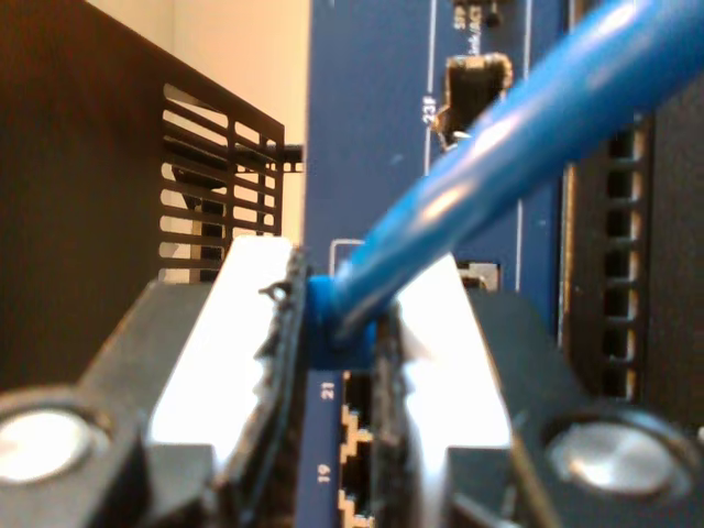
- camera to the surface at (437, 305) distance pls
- roughly 8.9 cm
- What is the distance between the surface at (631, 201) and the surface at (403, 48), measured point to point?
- roughly 5.0 cm
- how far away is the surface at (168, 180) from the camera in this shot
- roughly 39.0 cm
